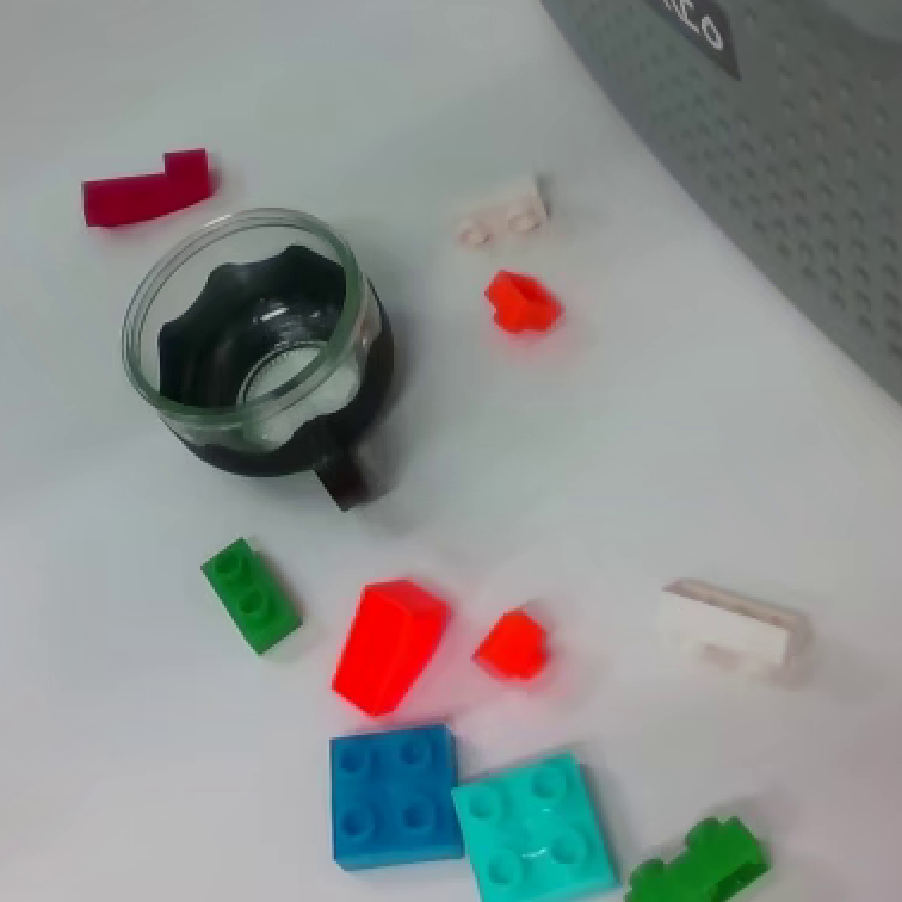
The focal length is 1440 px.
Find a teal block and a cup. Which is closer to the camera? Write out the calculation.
Teal block: pixel (538, 850), depth ~ 34.3 cm
Cup: pixel (256, 337), depth ~ 46.2 cm
Depths: 34.3 < 46.2
Closer to the camera: teal block
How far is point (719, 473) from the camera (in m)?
0.39
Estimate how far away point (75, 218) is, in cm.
55.0
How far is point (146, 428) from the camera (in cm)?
47.8
